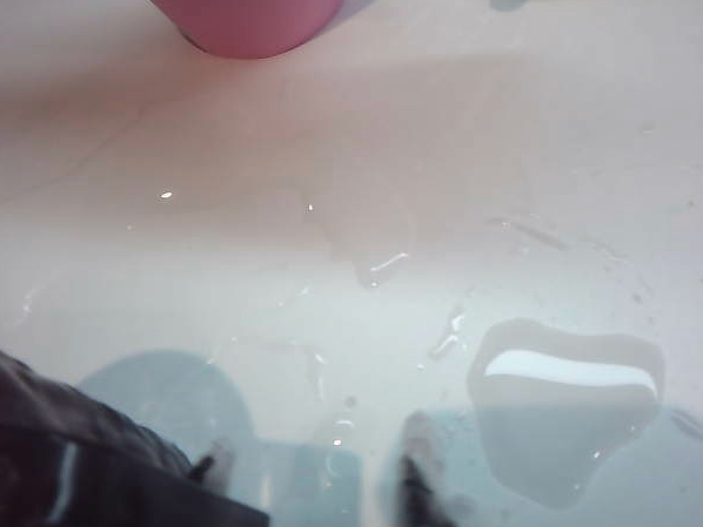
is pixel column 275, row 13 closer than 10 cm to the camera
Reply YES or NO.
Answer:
NO.
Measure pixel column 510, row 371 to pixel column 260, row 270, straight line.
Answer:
8.5 cm.
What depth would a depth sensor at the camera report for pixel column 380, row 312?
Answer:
15.3 cm.
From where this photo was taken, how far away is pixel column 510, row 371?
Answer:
13.3 cm.
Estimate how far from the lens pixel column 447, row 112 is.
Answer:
18.8 cm.
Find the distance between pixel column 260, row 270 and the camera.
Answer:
17.6 cm.
